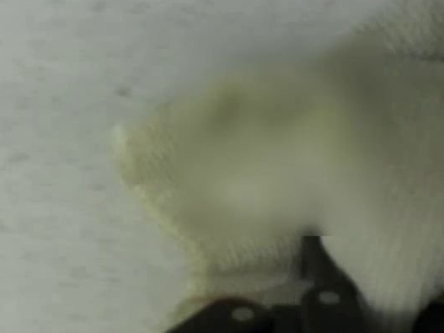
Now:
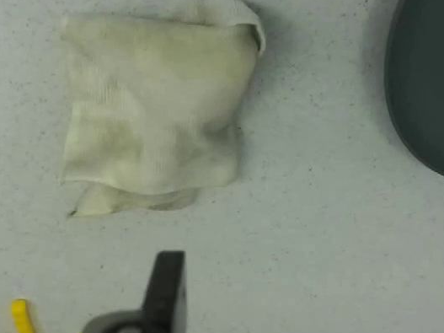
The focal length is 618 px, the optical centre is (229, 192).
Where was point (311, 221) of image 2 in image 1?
out of view
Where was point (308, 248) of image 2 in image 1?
out of view
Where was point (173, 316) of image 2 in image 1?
on the gripper
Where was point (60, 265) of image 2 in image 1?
out of view
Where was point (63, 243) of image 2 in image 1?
out of view
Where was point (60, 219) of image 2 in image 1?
out of view
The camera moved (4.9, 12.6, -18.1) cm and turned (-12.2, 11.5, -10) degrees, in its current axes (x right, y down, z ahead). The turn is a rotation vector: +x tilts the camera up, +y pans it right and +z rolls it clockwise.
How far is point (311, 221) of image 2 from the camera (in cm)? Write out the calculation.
Match in image 1: out of view, so can't triangulate
Depth by eye ≈ 52.3 cm
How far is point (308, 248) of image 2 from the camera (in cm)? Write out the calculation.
Match in image 1: out of view, so can't triangulate
Depth by eye ≈ 54.3 cm
